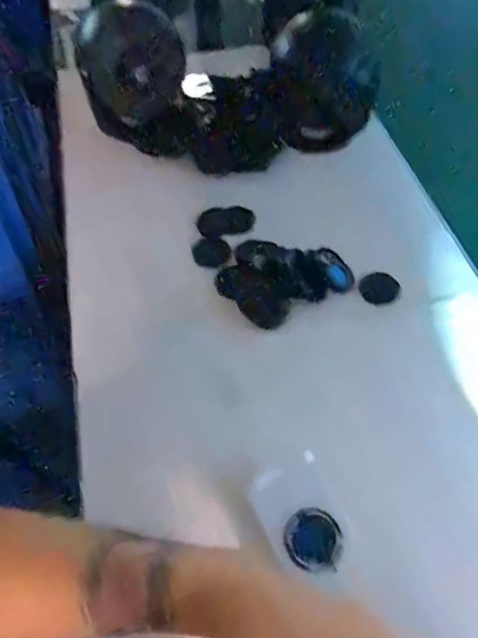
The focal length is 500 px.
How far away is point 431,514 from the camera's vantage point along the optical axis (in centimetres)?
47.5

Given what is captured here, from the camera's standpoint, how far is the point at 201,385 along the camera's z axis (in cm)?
44.9

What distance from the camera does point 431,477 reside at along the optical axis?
1.576ft

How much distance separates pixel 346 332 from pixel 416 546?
0.211m

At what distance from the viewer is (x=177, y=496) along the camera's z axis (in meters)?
0.463

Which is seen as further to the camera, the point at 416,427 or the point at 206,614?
the point at 416,427

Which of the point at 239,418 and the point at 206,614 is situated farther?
the point at 239,418

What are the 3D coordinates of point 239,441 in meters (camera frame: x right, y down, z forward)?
(0.000, 0.114, 0.470)

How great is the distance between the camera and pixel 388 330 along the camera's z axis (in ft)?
1.533

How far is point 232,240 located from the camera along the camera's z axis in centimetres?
49.7

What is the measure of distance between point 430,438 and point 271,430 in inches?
6.04

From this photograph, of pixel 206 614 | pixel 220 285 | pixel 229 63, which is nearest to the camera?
pixel 206 614

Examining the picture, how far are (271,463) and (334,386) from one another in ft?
0.307

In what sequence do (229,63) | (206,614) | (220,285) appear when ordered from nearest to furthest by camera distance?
(206,614), (220,285), (229,63)

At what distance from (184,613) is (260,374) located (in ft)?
0.726

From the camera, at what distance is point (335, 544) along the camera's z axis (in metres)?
0.339

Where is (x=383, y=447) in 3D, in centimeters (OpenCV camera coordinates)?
(14.0, 12.4, 48.4)

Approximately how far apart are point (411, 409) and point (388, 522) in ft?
0.359

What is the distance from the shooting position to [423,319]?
0.466 metres

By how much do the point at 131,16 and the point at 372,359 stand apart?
43.5 centimetres

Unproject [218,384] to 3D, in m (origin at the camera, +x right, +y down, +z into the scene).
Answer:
(-0.018, 0.059, 0.453)

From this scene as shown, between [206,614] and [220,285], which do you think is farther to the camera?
[220,285]

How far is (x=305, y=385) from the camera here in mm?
471
